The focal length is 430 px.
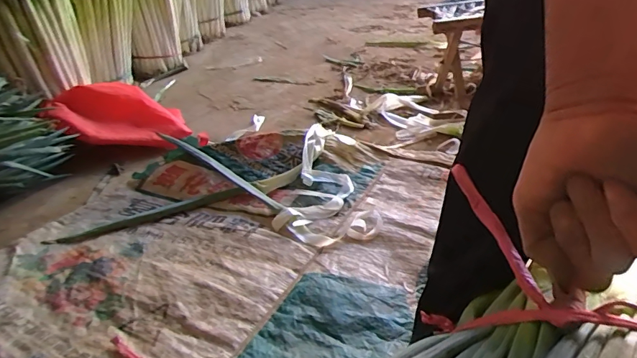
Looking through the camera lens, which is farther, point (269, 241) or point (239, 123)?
point (239, 123)

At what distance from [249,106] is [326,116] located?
0.260 meters

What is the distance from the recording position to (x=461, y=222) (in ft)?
1.261

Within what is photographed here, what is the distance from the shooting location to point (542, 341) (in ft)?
0.869

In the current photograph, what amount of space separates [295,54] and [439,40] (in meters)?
0.592

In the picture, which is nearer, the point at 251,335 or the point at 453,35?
the point at 251,335

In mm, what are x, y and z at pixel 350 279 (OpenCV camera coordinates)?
(48, 152, 651)

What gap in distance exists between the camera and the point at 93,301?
661 millimetres

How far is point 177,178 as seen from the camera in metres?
0.917

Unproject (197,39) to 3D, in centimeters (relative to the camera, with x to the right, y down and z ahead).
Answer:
(-55.5, -64.0, 197.1)

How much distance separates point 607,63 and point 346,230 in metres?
0.558

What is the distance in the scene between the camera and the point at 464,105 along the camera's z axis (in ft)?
3.600

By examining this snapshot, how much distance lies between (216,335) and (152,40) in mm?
1370

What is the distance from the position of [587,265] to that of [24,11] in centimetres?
125.1

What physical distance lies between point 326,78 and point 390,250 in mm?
938

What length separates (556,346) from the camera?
0.838ft

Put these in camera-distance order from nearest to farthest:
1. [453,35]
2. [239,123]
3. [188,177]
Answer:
1. [188,177]
2. [453,35]
3. [239,123]

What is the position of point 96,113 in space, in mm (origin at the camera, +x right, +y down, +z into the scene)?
(-563, -165, 1093)

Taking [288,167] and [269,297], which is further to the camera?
[288,167]

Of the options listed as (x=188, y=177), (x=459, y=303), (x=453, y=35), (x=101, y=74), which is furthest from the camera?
(x=101, y=74)

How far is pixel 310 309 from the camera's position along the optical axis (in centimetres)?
60.6

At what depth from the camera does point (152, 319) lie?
620 millimetres

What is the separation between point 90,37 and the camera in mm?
1330
